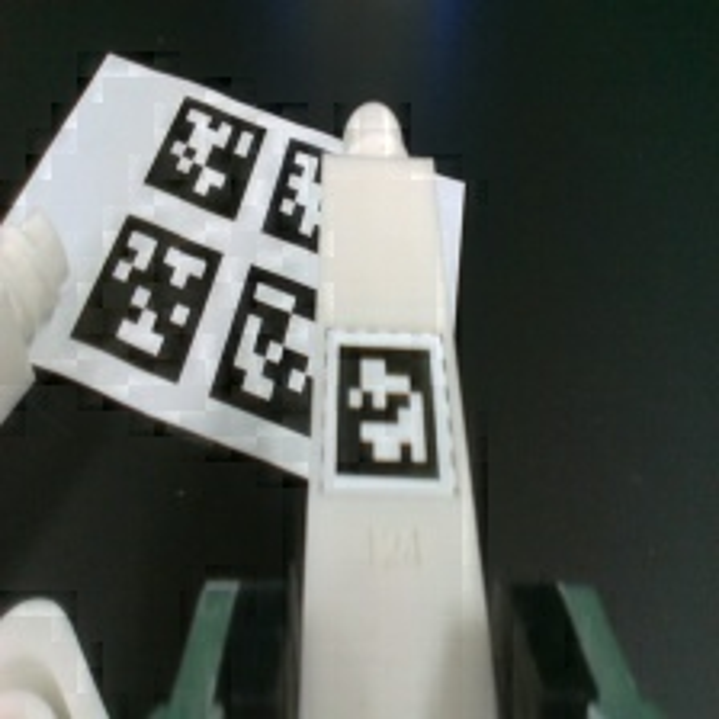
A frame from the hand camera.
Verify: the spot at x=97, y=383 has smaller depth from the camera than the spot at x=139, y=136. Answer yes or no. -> Yes.
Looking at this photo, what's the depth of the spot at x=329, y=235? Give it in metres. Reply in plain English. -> Roughly 0.116 metres from the viewpoint.
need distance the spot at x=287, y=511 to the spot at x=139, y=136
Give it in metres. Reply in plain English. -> I'd say 0.155 metres.
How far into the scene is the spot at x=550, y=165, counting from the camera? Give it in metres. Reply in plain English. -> Somewhere near 0.298 metres.
